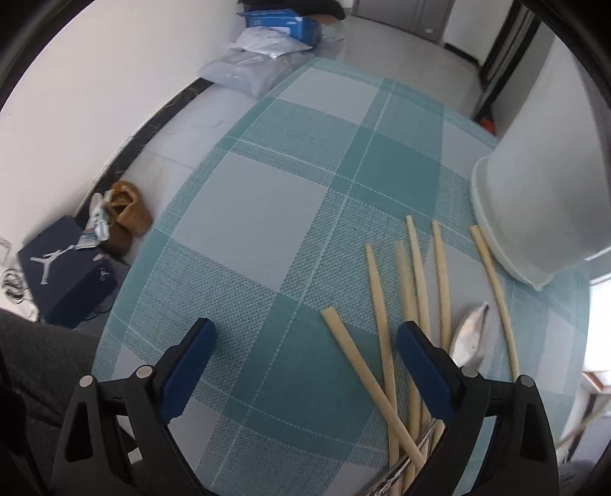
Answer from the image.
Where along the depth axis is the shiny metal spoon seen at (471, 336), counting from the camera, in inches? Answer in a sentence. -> From the viewpoint of this photo, the shiny metal spoon seen at (471, 336) is 4.5 inches away.
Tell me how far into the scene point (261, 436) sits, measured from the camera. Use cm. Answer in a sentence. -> Point (261, 436) has a depth from the camera of 9.7 centimeters.
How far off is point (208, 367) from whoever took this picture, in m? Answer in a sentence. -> Point (208, 367) sits 0.107 meters from the camera.
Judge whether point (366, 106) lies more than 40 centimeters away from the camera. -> no
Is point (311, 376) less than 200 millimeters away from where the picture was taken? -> yes
